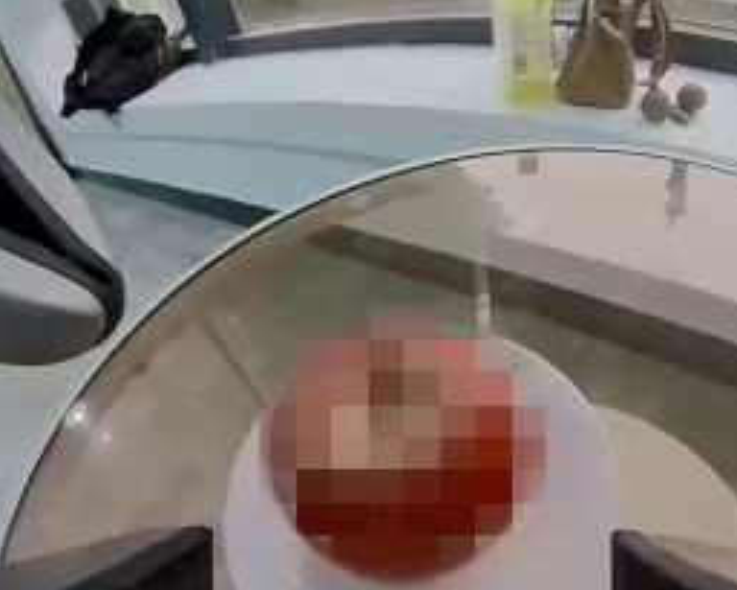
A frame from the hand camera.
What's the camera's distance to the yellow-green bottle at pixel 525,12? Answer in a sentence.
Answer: I'd say 46.2cm.
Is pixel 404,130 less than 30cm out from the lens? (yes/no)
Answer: No
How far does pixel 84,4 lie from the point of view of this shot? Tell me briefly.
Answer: Approximately 161.3cm.
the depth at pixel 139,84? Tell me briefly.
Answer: 125.2cm.
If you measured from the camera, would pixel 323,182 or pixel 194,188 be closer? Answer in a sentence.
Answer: Pixel 323,182 is nearer the lens.
